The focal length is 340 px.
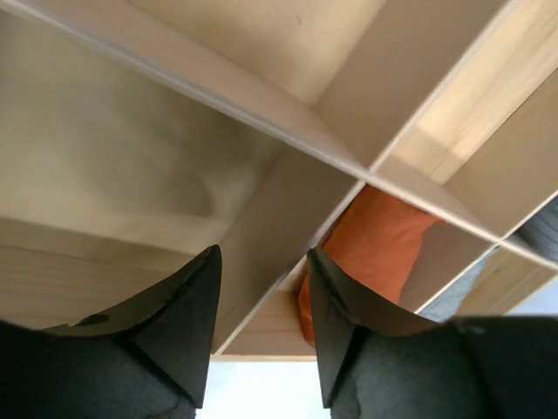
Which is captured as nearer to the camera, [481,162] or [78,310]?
[78,310]

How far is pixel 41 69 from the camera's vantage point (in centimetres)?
10.6

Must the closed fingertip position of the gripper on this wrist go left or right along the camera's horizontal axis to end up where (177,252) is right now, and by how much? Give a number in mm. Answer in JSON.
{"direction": "left", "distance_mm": 46}

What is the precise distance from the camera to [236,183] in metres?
0.160

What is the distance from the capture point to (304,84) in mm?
137

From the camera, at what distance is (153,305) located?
8.4 cm

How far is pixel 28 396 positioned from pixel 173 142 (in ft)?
0.357

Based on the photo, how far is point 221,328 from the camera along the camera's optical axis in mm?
160

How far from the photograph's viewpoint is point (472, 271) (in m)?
0.207

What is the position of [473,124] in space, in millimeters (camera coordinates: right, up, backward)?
(106, 48, -183)

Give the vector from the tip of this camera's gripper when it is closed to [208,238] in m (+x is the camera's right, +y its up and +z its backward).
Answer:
(-0.030, 0.004, -0.027)

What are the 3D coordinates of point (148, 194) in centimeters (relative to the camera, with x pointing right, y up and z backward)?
(-5.6, 0.8, -14.8)

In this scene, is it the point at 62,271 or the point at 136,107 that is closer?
the point at 136,107

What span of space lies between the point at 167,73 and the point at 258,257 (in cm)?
9.2

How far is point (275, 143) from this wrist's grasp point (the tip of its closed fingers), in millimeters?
48

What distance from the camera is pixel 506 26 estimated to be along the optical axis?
0.148 meters

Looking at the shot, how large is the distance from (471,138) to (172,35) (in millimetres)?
167

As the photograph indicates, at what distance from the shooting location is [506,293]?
25.9 centimetres

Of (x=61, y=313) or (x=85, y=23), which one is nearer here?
(x=85, y=23)

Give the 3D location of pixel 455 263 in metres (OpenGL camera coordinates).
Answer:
(0.098, -0.027, -0.186)

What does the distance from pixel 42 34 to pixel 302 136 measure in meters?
0.083

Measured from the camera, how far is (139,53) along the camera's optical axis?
0.072 meters

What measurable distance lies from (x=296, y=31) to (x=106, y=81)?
0.068 m

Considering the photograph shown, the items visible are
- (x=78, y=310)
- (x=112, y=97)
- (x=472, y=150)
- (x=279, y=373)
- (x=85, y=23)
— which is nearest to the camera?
(x=85, y=23)

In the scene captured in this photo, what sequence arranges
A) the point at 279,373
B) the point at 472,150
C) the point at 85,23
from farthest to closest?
the point at 279,373
the point at 472,150
the point at 85,23

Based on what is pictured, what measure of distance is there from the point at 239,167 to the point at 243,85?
55mm

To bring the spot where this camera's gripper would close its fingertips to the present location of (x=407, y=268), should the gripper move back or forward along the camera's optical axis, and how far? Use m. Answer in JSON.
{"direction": "forward", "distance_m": 0.036}
